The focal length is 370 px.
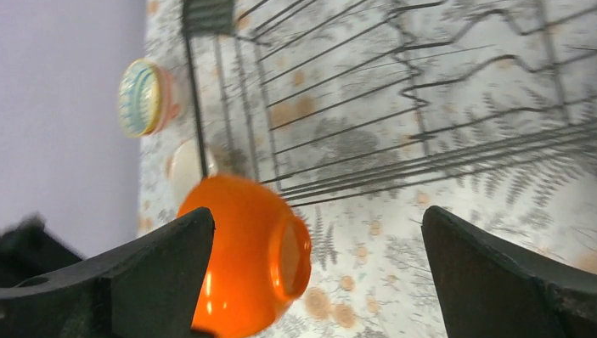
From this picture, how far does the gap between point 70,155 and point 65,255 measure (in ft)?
1.842

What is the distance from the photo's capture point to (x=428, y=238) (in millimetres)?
140

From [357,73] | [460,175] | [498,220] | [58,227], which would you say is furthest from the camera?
[58,227]

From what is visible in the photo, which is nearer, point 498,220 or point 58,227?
point 498,220

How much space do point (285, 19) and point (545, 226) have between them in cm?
36.7

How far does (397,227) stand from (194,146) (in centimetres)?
30.5

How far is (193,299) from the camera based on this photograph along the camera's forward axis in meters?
0.129

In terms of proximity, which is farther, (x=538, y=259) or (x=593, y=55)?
(x=593, y=55)

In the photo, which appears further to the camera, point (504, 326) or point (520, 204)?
point (520, 204)

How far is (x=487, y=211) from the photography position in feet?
1.026

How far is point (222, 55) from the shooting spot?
0.554m

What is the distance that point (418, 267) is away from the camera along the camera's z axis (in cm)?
35.8

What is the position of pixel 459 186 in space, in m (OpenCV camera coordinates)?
(0.148, 0.016, 0.329)

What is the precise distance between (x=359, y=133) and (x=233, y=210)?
0.705ft

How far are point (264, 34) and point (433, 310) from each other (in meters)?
0.390

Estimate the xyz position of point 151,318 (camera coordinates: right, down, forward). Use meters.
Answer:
(-0.038, 0.039, 0.098)

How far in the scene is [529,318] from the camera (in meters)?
0.071

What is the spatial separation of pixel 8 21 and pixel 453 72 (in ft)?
2.214

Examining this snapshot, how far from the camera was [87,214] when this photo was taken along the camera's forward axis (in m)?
0.731

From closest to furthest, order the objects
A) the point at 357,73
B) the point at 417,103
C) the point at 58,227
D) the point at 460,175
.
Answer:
the point at 460,175
the point at 417,103
the point at 357,73
the point at 58,227

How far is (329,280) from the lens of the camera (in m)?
0.434

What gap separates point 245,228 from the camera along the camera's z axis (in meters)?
0.218

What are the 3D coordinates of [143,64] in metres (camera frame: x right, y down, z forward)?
(-0.241, -0.164, 0.586)
